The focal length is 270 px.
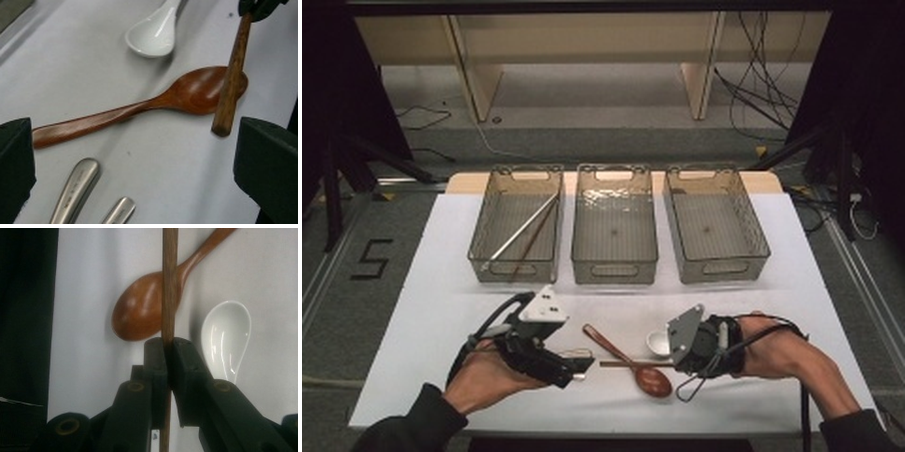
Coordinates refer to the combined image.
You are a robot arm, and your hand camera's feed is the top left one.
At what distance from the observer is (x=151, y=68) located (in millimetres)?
249

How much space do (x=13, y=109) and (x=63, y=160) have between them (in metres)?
0.060

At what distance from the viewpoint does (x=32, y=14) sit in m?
0.256

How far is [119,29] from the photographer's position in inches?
10.38

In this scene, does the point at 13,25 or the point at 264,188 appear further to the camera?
the point at 13,25

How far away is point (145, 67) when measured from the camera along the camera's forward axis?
0.248 metres

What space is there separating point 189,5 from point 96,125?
0.169 m

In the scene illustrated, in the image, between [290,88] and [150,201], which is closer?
[150,201]

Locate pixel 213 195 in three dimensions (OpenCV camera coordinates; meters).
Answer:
(0.046, 0.061, 0.206)

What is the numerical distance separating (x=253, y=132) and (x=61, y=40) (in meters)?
0.206

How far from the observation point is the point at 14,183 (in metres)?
0.079

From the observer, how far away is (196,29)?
0.915ft

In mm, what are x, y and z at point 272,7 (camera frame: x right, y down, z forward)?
(81, -70, 194)

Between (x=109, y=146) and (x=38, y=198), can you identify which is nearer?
(x=38, y=198)

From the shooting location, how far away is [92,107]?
222 millimetres

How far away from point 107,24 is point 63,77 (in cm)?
7.3

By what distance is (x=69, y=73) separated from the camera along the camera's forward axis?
0.763ft
